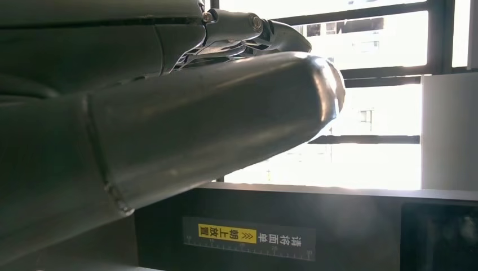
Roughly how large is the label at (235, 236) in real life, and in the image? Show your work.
Actual span ≈ 20.4 cm
Edge pixels: (183, 230), (314, 245)
Apparent span = √((314 - 183)² + (245 - 230)²) = 132 px
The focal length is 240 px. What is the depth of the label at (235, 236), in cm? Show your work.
Distance = focal length × actual span / apparent span = 240 × 20.4 / 132 = 37.1 cm
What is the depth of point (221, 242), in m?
0.38
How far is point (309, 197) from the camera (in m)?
0.33
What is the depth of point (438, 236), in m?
0.29
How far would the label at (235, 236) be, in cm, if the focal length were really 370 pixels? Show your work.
Distance = focal length × actual span / apparent span = 370 × 20.4 / 132 = 57.2 cm
